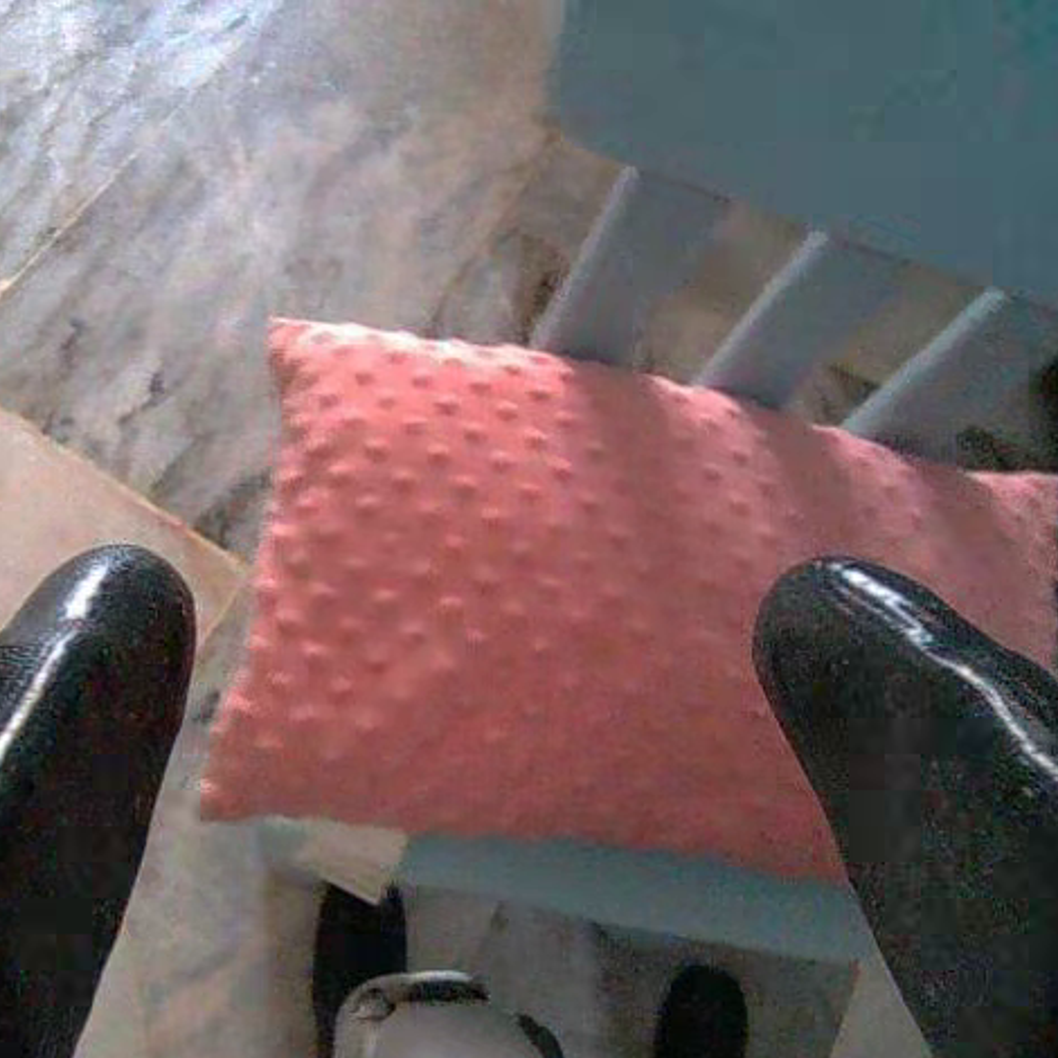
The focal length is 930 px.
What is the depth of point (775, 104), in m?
0.333
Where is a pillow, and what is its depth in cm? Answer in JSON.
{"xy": [595, 608], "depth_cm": 38.5}
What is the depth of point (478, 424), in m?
0.409
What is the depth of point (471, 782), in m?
0.382
